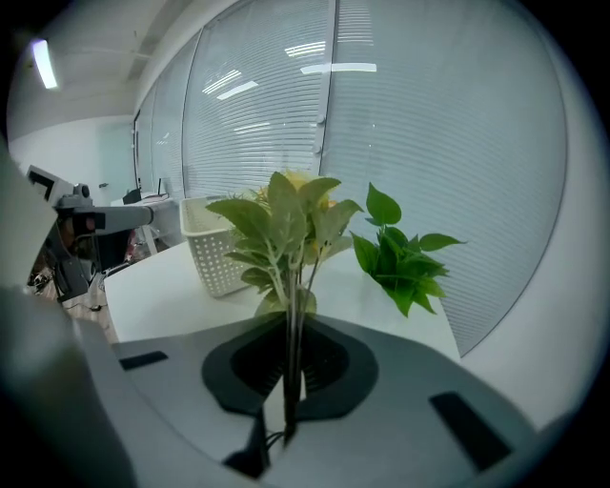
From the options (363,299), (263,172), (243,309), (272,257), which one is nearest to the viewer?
(272,257)

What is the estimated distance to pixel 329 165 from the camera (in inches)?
18.29

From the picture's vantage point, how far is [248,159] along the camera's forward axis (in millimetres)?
599

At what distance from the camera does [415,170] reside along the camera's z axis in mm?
352

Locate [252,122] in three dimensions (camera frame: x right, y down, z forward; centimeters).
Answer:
(-22.0, -54.1, 51.8)

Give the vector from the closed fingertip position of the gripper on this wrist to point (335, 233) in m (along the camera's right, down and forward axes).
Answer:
(0.035, -0.061, 0.009)

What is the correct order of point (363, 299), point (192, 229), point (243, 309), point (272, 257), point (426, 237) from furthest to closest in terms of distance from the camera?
point (192, 229) → point (363, 299) → point (243, 309) → point (426, 237) → point (272, 257)

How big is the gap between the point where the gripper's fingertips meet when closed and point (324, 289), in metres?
0.223

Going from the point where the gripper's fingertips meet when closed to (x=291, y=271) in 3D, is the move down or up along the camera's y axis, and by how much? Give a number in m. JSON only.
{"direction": "up", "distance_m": 0.032}

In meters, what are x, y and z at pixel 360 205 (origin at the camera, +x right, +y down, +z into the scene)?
(0.205, -0.129, 0.469)

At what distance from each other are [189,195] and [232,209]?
1218 millimetres

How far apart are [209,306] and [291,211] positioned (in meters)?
0.253

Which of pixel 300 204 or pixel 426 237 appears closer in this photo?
pixel 300 204

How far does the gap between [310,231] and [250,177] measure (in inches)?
25.43

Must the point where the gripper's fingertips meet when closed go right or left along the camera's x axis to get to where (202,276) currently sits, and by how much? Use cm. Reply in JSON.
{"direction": "left", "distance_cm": 16.2}

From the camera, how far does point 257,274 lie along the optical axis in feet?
0.393

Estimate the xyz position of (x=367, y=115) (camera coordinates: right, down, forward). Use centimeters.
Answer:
(21.2, -40.7, 34.9)

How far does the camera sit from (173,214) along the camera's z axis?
1.206 metres

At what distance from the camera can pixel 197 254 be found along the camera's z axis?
7.47 inches

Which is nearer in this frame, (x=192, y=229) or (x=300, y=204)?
(x=300, y=204)

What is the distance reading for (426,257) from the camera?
0.182 metres

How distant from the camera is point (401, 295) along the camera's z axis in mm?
164

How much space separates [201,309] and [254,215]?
238 mm

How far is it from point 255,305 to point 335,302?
0.519 feet

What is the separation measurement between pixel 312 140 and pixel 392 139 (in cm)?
27.1

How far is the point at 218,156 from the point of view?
0.670m

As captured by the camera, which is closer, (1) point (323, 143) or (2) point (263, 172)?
(1) point (323, 143)
